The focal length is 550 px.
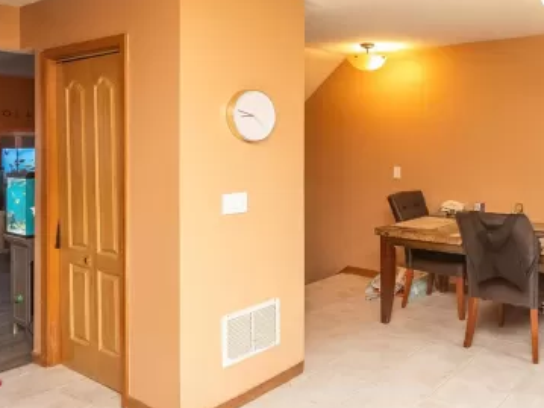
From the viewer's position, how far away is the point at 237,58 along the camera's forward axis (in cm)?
291

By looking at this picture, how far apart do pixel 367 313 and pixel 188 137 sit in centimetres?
248

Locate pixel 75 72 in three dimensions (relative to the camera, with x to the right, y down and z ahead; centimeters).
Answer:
(-111, -78, 351)

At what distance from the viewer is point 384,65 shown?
5.33 m

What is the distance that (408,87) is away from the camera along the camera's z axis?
5.16m

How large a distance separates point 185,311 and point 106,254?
0.79 m

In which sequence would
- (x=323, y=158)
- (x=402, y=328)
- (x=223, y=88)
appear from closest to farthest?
(x=223, y=88) → (x=402, y=328) → (x=323, y=158)

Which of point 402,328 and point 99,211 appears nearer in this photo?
point 99,211

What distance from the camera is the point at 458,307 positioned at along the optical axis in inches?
167

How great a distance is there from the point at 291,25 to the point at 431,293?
2.90 metres

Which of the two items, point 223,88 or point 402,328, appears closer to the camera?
point 223,88

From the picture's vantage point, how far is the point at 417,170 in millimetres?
5160

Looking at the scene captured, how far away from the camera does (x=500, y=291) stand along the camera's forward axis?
132 inches

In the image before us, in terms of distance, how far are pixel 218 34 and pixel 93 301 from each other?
1755mm

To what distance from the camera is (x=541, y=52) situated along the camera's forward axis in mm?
4177

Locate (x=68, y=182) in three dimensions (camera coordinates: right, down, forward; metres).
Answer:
(-1.18, -0.13, 3.64)

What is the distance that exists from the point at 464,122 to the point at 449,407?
9.19ft

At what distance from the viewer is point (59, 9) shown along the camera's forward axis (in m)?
3.48

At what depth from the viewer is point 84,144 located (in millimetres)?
3477

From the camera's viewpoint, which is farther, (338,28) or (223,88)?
(338,28)

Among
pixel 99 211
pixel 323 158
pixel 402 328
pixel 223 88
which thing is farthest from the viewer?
pixel 323 158

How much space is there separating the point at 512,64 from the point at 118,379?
3.77 meters

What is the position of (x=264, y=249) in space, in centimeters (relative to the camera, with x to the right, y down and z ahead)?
(-2, 25, 315)
